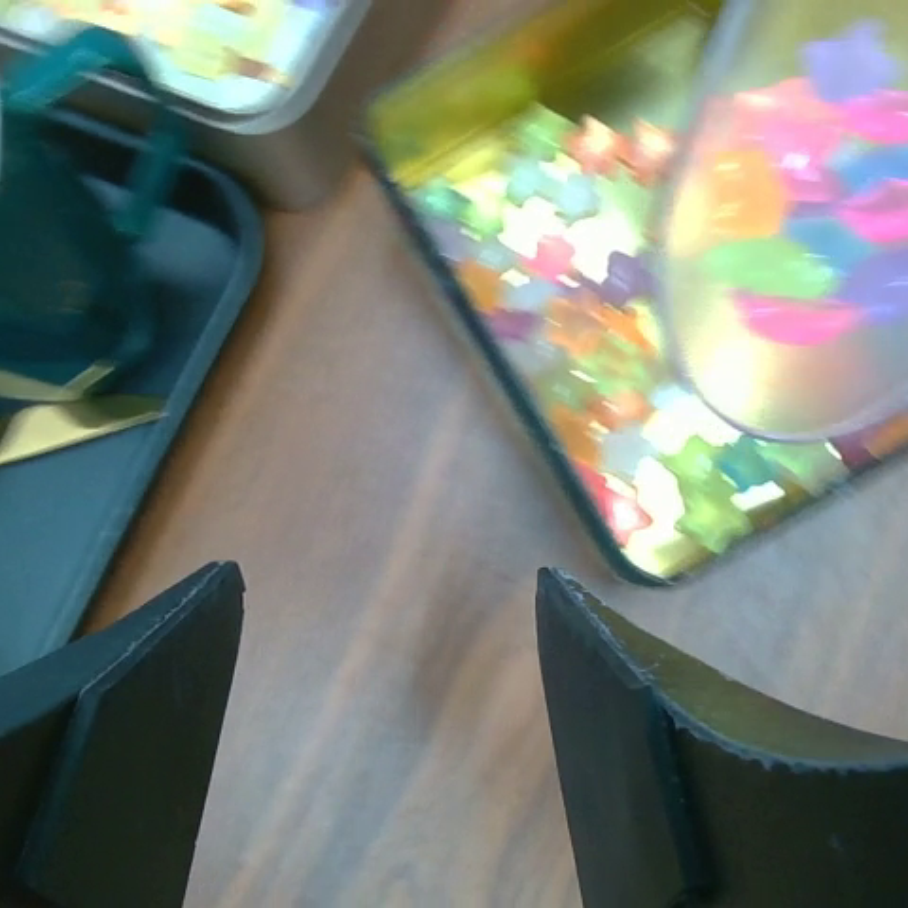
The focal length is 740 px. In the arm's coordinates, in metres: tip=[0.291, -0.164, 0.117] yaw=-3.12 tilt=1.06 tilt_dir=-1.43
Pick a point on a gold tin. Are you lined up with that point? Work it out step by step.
Gold tin: pixel (284, 137)
Where the gripper would land if it went straight down: (460, 594)
Error right in the picture: about -0.051 m
Error up in the picture: about 0.147 m
Picture right, in the arm's axes = (cos(yaw), sin(yaw)) = (cos(-3.12), sin(-3.12)) = (-1.000, -0.022)
Picture up, in the arm's axes = (-sin(yaw), cos(yaw)) = (0.022, -1.000)
Move = error right * picture right + error up * picture up = -0.051 * (-1.000, -0.022) + 0.147 * (0.022, -1.000) = (0.054, -0.146) m
Goal = tip + move = (0.291, -0.164) + (0.054, -0.146) = (0.345, -0.310) m
Length of the move = sqrt(0.054^2 + (-0.146)^2) = 0.156 m
Lined up (within 0.02 m)? 0.156 >= 0.02, so no
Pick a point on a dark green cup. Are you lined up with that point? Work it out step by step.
Dark green cup: pixel (34, 311)
Where the gripper would land if it went straight down: (460, 594)
Error right in the picture: about -0.112 m
Error up in the picture: about 0.077 m
Picture right, in the arm's axes = (cos(yaw), sin(yaw)) = (cos(-3.12), sin(-3.12)) = (-1.000, -0.022)
Picture up, in the arm's axes = (-sin(yaw), cos(yaw)) = (0.022, -1.000)
Move = error right * picture right + error up * picture up = -0.112 * (-1.000, -0.022) + 0.077 * (0.022, -1.000) = (0.114, -0.075) m
Goal = tip + move = (0.291, -0.164) + (0.114, -0.075) = (0.405, -0.239) m
Length of the move = sqrt(0.114^2 + (-0.075)^2) = 0.136 m
Lined up (within 0.02 m)? 0.136 >= 0.02, so no
